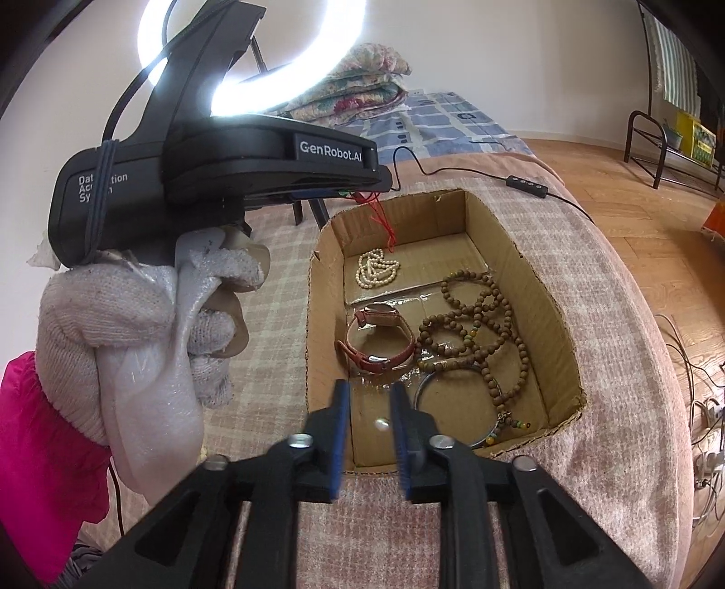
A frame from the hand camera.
Operator: How wide is the red-strapped wristwatch, so I know how far to open the claw? [cm]
Robot: 5.8 centimetres
Operator: Which is nearer to the camera, would you say: the red-strapped wristwatch or the cardboard box seen at (x=447, y=232)?
Robot: the red-strapped wristwatch
